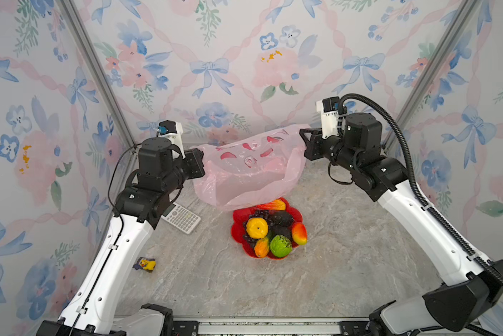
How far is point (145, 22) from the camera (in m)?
0.88
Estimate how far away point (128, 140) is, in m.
1.23
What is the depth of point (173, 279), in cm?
85.9
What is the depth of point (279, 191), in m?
0.79
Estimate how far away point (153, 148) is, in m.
0.51
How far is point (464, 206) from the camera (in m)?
0.84
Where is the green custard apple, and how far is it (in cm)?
(280, 245), 83.0 cm
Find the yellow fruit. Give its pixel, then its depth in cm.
(257, 228), 86.6 cm
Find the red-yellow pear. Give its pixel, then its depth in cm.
(299, 232), 88.0 cm
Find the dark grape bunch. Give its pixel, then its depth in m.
(266, 214), 0.973 m
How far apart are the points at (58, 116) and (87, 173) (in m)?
0.21
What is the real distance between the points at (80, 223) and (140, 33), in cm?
66.6
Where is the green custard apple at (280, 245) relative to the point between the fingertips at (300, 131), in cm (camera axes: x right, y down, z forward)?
-4.3, 33.9, 9.8
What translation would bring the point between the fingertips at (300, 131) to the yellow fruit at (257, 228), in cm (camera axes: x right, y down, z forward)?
-11.2, 29.1, 13.5
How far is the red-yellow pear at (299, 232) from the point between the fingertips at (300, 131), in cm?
34.3
